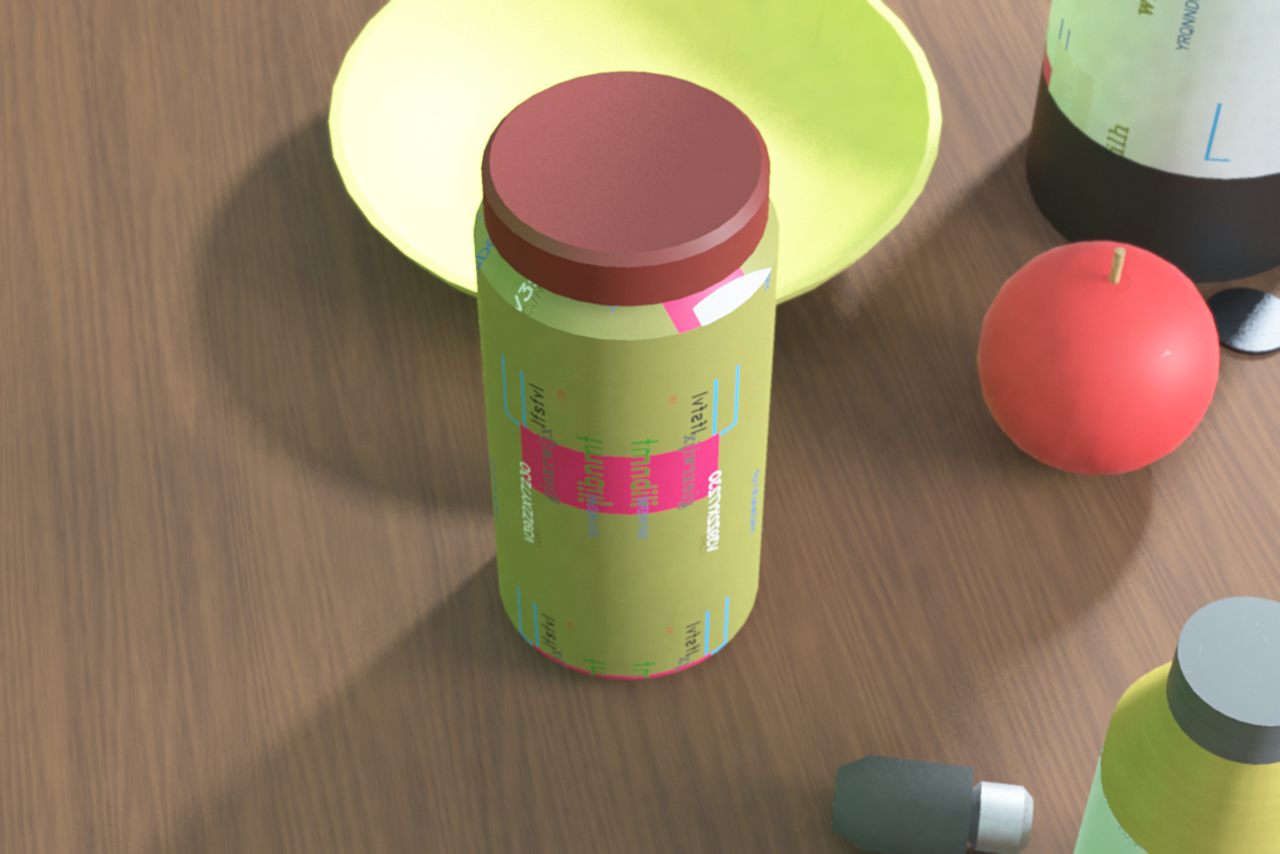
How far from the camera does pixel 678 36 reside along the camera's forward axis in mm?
700

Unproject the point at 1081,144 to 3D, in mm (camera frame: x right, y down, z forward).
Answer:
(122, -78, 630)

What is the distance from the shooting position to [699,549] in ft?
1.694

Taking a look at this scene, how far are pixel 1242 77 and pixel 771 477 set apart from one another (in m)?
0.160

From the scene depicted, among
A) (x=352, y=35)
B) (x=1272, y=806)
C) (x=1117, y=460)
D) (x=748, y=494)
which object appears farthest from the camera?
(x=352, y=35)

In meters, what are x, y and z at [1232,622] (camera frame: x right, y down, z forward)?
(0.114, 0.037, 0.436)

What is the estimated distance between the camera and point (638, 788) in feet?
1.749

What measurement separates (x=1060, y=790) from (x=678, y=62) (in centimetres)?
27.1

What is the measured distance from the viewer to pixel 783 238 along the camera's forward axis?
0.650m

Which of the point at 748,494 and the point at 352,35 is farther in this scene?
the point at 352,35

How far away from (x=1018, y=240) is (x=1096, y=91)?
0.057m

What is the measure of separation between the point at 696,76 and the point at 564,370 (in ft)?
0.814

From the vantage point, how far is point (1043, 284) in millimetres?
570

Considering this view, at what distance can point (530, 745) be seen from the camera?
0.541 metres

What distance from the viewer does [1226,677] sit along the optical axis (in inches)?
16.84

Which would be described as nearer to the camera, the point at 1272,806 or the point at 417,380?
the point at 1272,806

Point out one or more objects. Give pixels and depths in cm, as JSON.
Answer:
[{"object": "coin", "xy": [1246, 320], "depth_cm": 63.2}, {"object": "plug", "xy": [927, 808], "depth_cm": 50.6}]

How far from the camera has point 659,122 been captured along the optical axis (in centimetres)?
47.2
